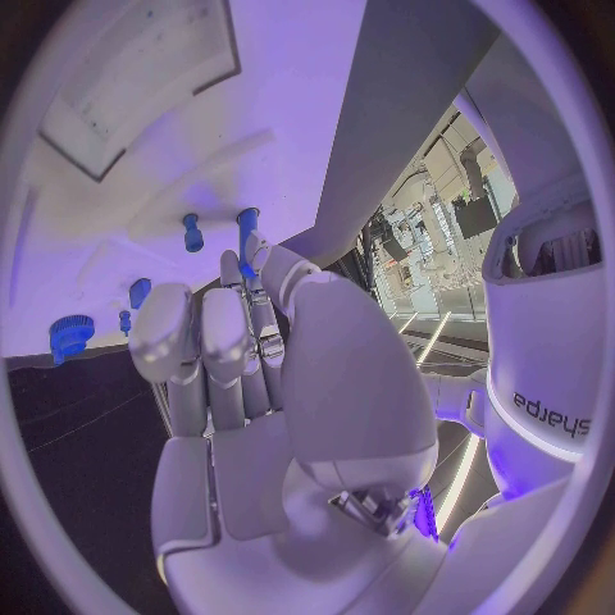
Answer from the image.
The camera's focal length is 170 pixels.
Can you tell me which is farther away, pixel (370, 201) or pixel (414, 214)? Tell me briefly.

Pixel (414, 214) is farther.

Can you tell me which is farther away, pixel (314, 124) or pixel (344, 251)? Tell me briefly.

Pixel (344, 251) is farther.

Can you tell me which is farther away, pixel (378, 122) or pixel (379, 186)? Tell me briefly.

Pixel (379, 186) is farther.

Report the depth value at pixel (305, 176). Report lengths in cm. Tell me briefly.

14.1 centimeters, roughly.

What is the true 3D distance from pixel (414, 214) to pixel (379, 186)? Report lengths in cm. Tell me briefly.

About 319.5 centimeters apart.

